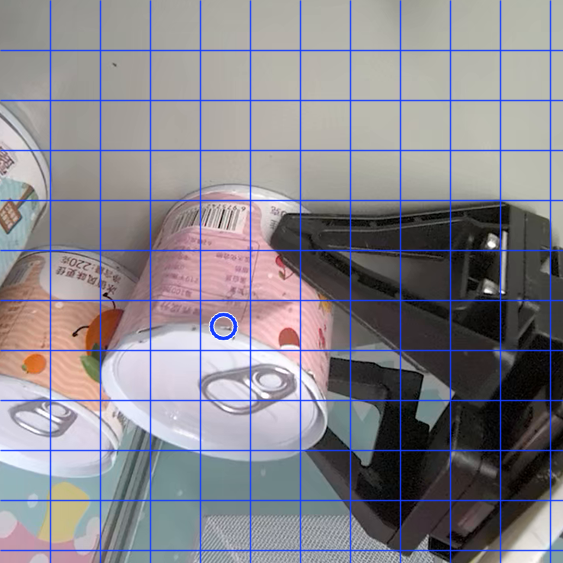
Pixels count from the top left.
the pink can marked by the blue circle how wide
about 69 millimetres

